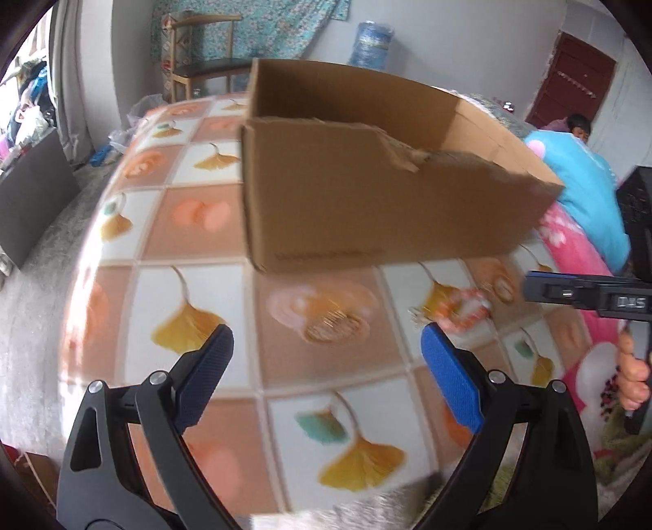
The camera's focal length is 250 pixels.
Find the distance between the spot at x=431, y=181 and the camera. Answer in cm. Answer in JSON.
Answer: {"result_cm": 12.8}
What distance separates the spot at x=431, y=181 from the spot at x=399, y=354 in cm? Answer in JSON.
Answer: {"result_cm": 11.2}
Which of these two is further from the camera: the spot at x=489, y=141, the spot at x=379, y=288? Answer in JSON.
Answer: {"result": "spot at x=489, y=141"}
which is deeper the spot at x=399, y=354 or the spot at x=302, y=151
Answer in JSON.
Answer: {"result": "spot at x=399, y=354"}
